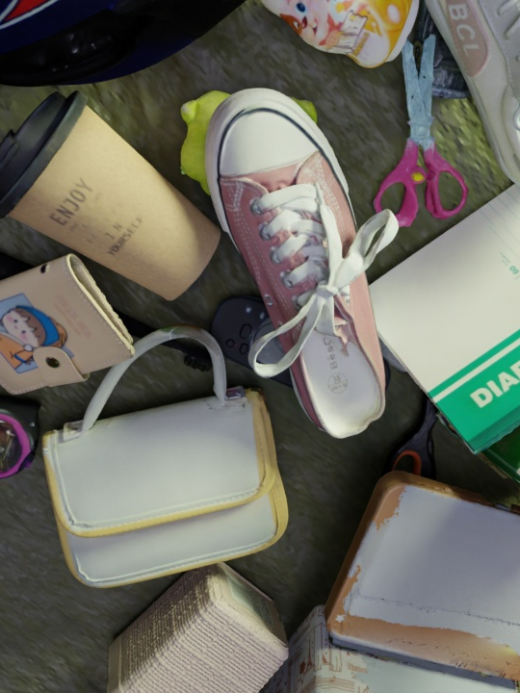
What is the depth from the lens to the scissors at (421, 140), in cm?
60.5
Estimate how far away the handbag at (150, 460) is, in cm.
62.5
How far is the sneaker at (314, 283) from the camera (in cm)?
56.5
